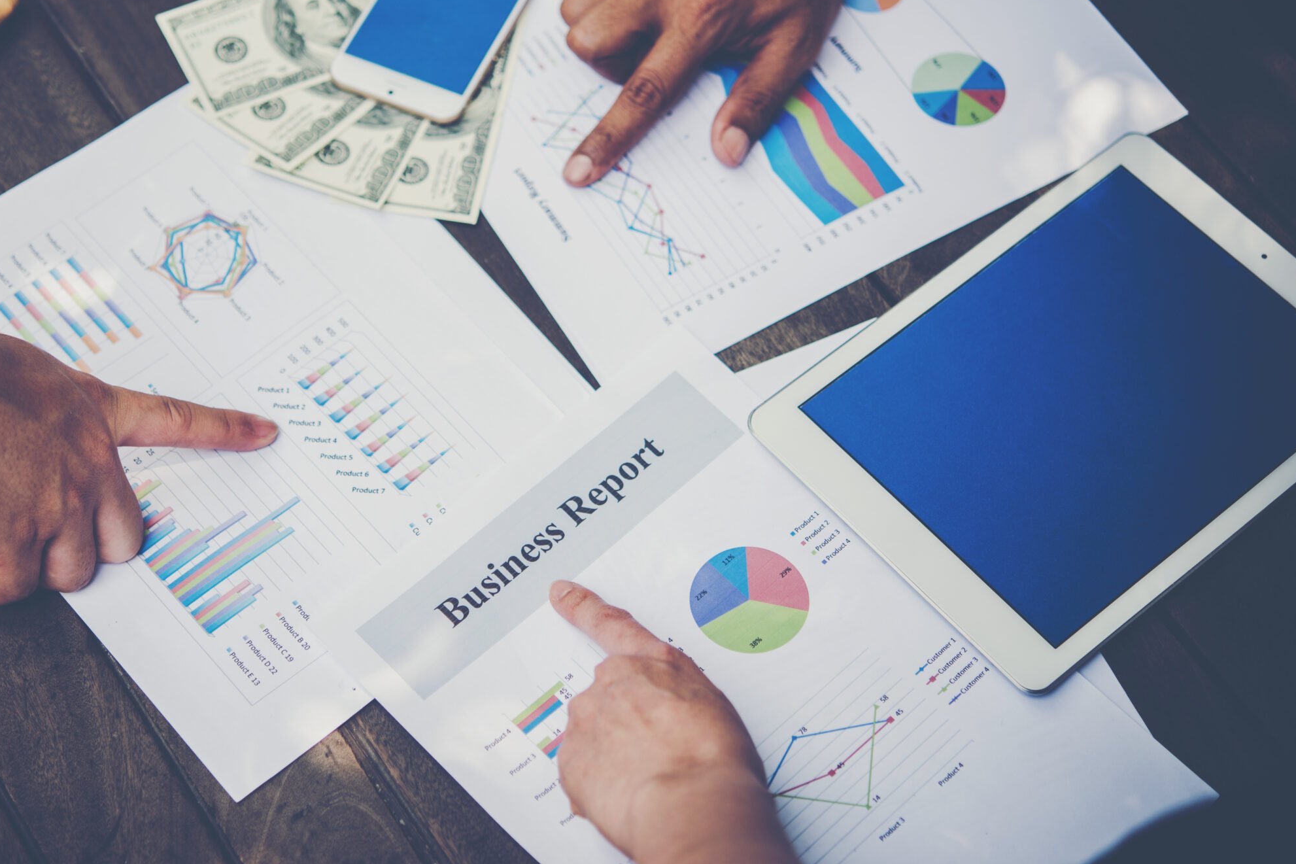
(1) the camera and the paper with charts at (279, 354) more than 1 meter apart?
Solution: Nope.
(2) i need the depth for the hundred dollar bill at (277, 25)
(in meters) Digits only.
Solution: 0.489
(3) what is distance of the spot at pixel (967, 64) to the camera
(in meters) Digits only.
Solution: 0.475
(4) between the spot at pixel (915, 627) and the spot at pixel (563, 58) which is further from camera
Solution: spot at pixel (563, 58)
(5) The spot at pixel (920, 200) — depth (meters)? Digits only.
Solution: 0.460
